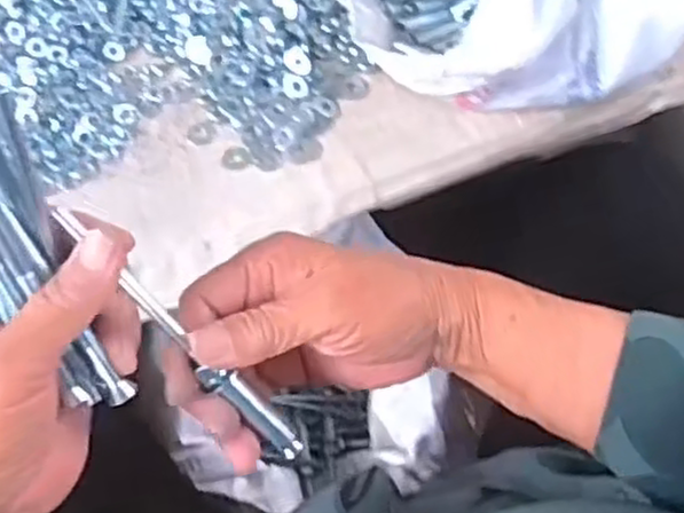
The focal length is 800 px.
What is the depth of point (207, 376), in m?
0.321
